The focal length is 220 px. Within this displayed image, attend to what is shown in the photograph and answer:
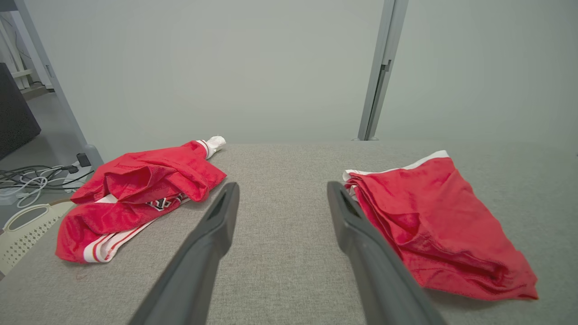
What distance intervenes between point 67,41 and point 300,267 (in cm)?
87.0

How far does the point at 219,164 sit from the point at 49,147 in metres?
1.656

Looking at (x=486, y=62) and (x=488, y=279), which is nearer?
(x=488, y=279)

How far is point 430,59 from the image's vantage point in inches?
27.06

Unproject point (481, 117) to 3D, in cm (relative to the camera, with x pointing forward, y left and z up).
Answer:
(80.0, -72.1, 20.6)

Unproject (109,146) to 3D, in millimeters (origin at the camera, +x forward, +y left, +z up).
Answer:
(783, 652, 95)

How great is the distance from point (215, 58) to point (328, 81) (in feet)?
1.157

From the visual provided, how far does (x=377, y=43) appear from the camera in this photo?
654 mm

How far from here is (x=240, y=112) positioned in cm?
73.9

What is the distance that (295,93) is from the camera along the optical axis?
0.717m

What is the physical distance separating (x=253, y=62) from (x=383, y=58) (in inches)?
15.87

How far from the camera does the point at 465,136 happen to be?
2.764 ft

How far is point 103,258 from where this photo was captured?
0.786 ft

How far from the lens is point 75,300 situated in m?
0.207

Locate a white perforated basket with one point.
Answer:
[27,225]

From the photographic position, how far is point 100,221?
264 mm

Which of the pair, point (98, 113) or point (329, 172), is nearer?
point (329, 172)

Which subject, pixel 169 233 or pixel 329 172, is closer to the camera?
pixel 169 233
